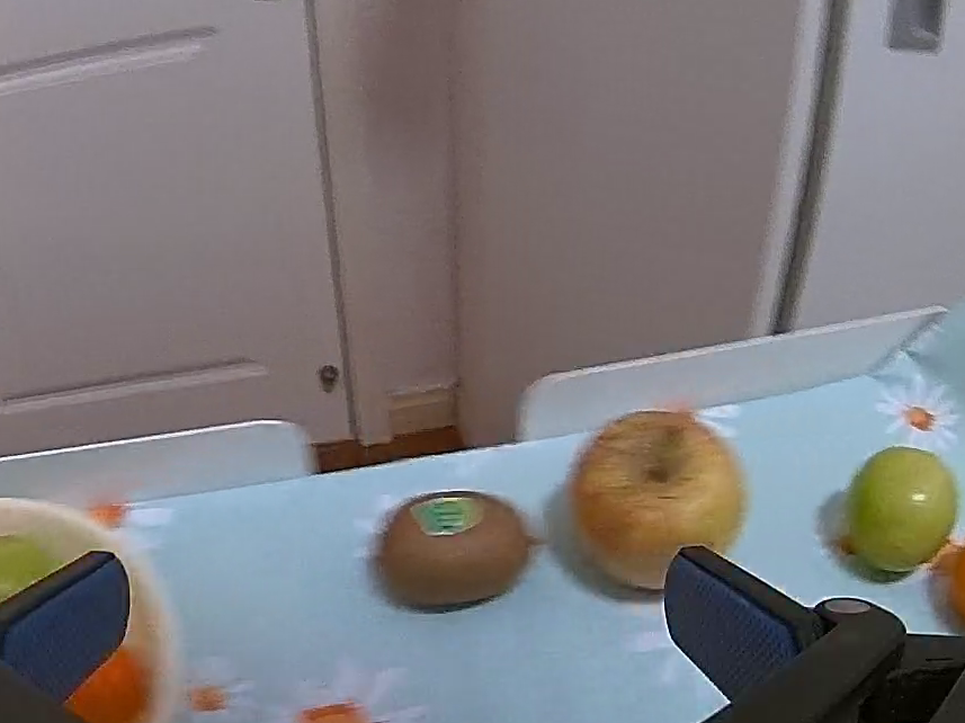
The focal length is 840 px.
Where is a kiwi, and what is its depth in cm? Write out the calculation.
Position in the image: (448, 550)
Opposite edges: (374, 554), (533, 543)
Apparent size = sqrt((533 - 374)^2 + (554 - 543)^2) = 159 px
Physical size ≈ 6.4 cm
Depth = focal length * physical size / apparent size = 840 * 6.4 / 159 = 33.8 cm
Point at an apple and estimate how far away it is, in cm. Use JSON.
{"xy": [904, 493], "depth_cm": 30.6}
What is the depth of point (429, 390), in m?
1.513
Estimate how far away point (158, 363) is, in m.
1.364
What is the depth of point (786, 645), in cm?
9.4
